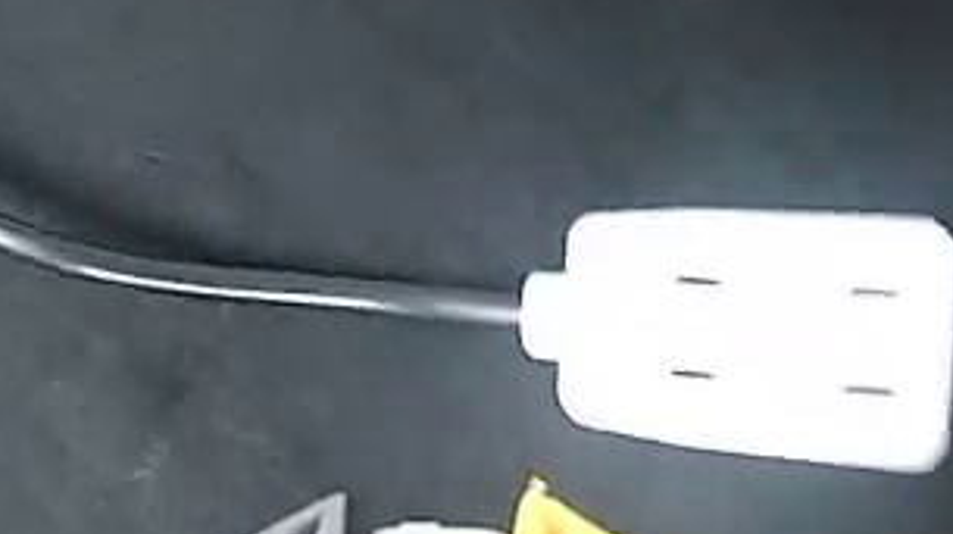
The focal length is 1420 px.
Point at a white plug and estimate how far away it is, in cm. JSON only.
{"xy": [751, 332], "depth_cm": 17.7}
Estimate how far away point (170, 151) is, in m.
0.211
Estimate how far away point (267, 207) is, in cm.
20.9
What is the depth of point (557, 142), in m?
0.201
